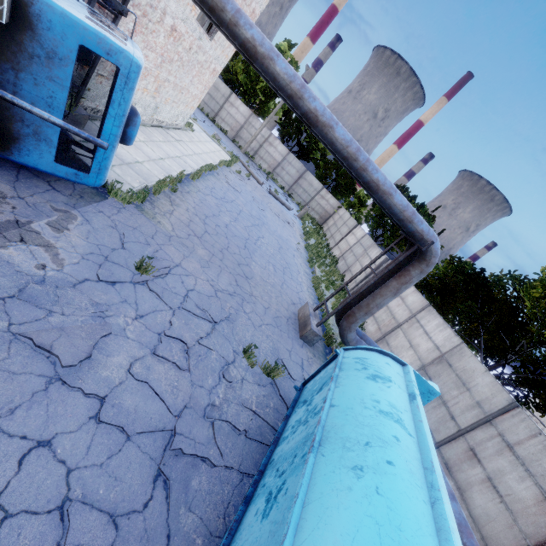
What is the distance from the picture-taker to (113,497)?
3223mm

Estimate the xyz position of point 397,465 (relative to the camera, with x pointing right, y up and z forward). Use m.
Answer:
(1.38, -2.15, 3.04)

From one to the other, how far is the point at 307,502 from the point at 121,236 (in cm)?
632

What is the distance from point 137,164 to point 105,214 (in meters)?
4.08

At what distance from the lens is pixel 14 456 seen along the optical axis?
2.89 metres

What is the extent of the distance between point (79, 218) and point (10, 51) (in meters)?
2.82

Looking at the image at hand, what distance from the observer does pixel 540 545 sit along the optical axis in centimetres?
632

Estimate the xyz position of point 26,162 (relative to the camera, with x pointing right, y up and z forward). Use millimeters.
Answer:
(-4814, 2161, 5340)

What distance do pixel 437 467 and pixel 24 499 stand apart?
449 cm

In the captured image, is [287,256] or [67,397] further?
[287,256]

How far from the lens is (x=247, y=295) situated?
8.95 metres

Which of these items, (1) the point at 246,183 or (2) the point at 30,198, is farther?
(1) the point at 246,183

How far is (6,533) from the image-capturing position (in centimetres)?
253

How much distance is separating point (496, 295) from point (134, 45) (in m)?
16.9

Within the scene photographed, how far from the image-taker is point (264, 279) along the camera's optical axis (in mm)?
10805

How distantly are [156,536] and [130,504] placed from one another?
49 cm

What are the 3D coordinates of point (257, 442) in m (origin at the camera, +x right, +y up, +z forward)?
(-0.30, -3.25, 5.24)

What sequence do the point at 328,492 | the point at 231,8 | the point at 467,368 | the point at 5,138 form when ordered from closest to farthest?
the point at 328,492 < the point at 5,138 < the point at 231,8 < the point at 467,368

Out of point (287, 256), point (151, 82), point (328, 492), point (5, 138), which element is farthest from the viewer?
point (287, 256)

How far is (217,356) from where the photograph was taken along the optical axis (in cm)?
597

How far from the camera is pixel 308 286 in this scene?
47.1 ft

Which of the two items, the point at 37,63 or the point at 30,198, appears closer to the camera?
the point at 37,63

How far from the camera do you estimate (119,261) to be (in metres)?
5.84
